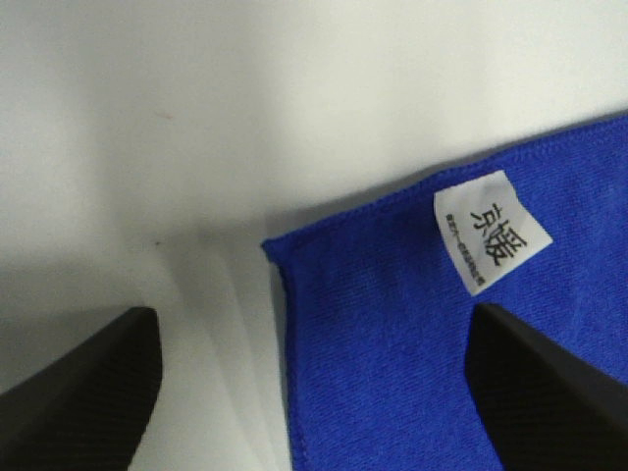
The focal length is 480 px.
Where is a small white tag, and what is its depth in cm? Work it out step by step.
Pixel: (492, 235)
Endpoints: (455, 186), (513, 269)
Size in pixels = sqrt((513 - 455)**2 + (269 - 186)**2) = 101 px
Physical size ~ 3.1 cm
Distance from the camera = focal length * physical size / size in pixels = 480 * 3.1 / 101 = 14.7 cm
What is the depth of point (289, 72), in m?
0.134
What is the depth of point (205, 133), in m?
0.129
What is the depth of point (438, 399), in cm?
16.7
